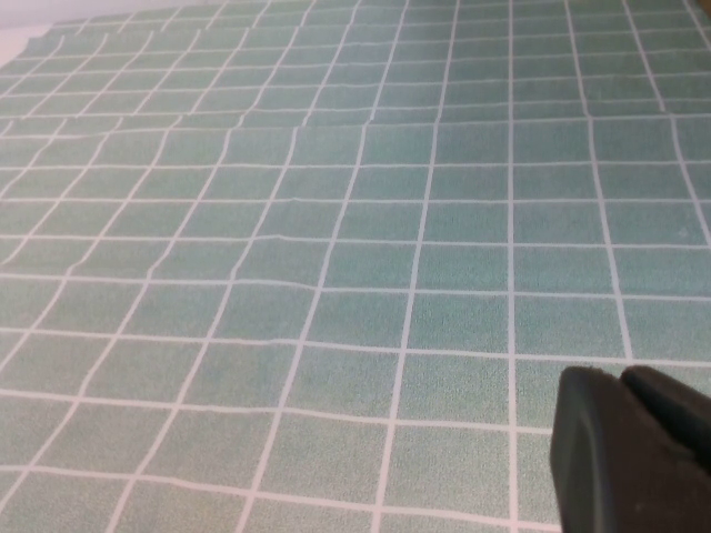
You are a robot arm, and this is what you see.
Input: Please tell me the depth of the spot at pixel x=87, y=140 as seen from the camera.
Output: 508 millimeters.
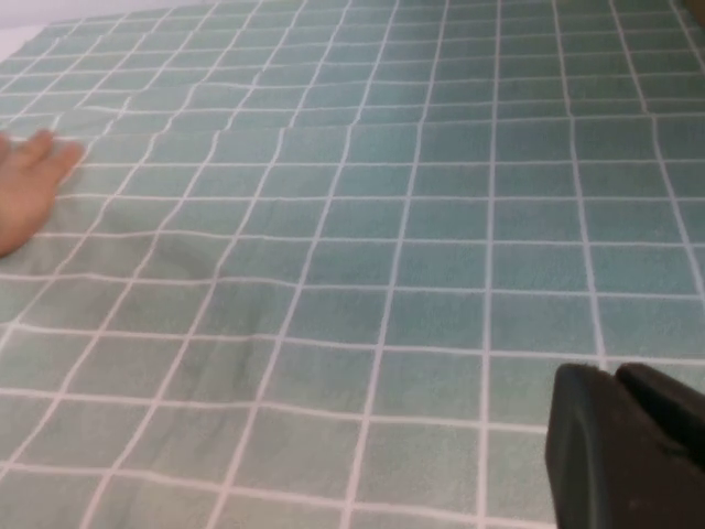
Input: Please tell me the depth of the spot at pixel x=116, y=447 as seen from the camera.
Output: 278 millimeters.
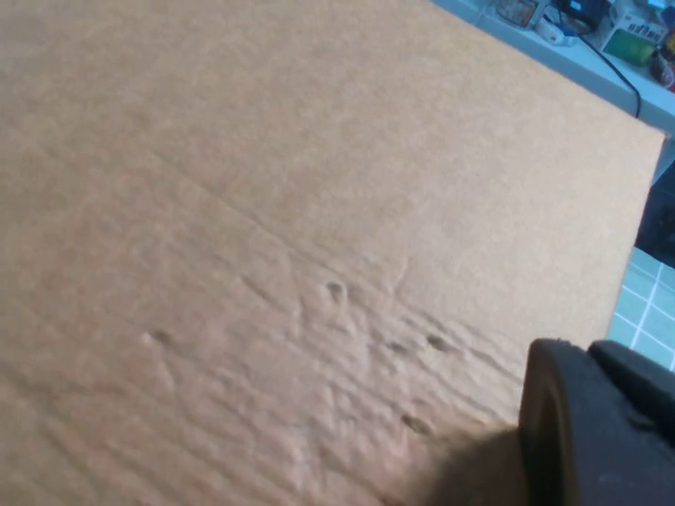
Input: Please tell me the depth of the spot at pixel x=584, y=70 as seen from the camera.
Output: 939 millimeters.
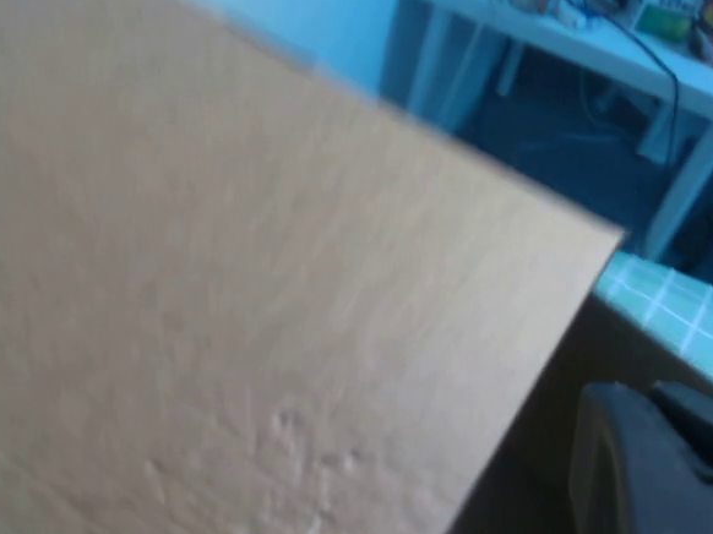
Input: Please tell me the depth of the spot at pixel x=707, y=446 as seen from the camera.
Output: 94 millimeters.
